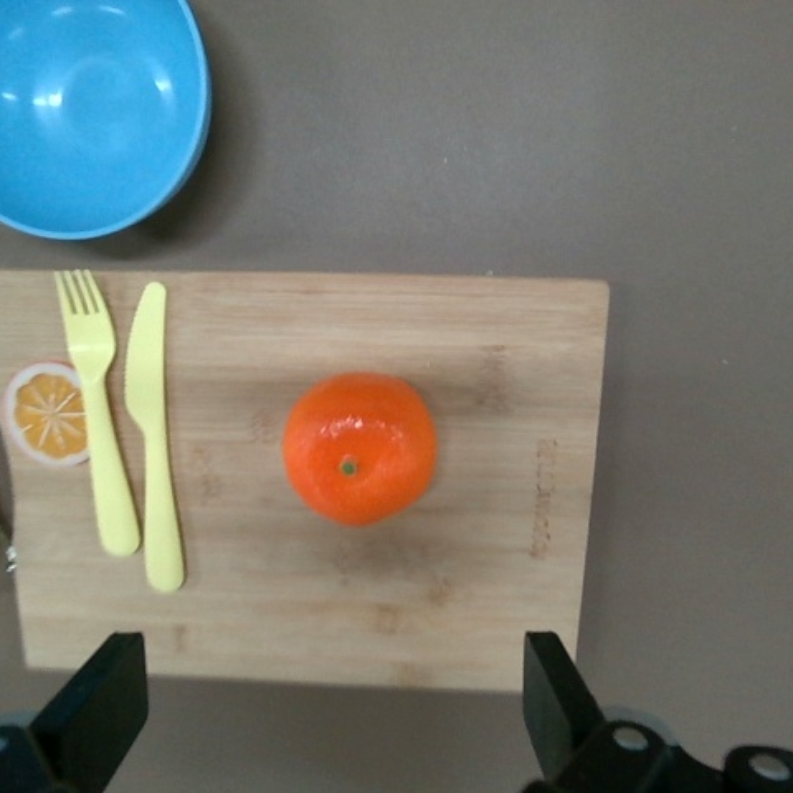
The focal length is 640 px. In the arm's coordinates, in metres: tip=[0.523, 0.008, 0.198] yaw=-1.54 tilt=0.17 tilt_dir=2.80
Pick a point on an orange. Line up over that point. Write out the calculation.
Orange: at (359, 433)
Spot straight below the gripper: (371, 472)
Offset right in the picture: about -0.005 m
Offset up in the picture: about 0.018 m
Picture right, in the arm's axes = (cos(yaw), sin(yaw)) = (cos(-1.54), sin(-1.54)) = (0.031, -1.000)
Picture up, in the arm's axes = (-sin(yaw), cos(yaw)) = (1.000, 0.031)
Move = offset right * picture right + offset up * picture up = -0.005 * (0.031, -1.000) + 0.018 * (1.000, 0.031) = (0.018, 0.006) m
New position = tip + move = (0.523, 0.008) + (0.018, 0.006) = (0.541, 0.014) m
Distance to move = sqrt(0.018^2 + 0.006^2) = 0.019 m
Lined up before the move (within 0.02 m)? 0.019 < 0.02, so yes
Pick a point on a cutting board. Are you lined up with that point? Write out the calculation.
Cutting board: at (425, 598)
Spot straight below the gripper: (371, 472)
Offset right in the picture: about 0.025 m
Offset up in the picture: about -0.097 m
Picture right, in the arm's axes = (cos(yaw), sin(yaw)) = (cos(-1.54), sin(-1.54)) = (0.031, -1.000)
Picture up, in the arm's axes = (-sin(yaw), cos(yaw)) = (1.000, 0.031)
Move = offset right * picture right + offset up * picture up = 0.025 * (0.031, -1.000) + (-0.097) * (1.000, 0.031) = (-0.096, -0.028) m
New position = tip + move = (0.523, 0.008) + (-0.096, -0.028) = (0.427, -0.020) m
Distance to move = sqrt((-0.096)^2 + (-0.028)^2) = 0.100 m
Lined up (within 0.02 m)? 0.100 >= 0.02, so no
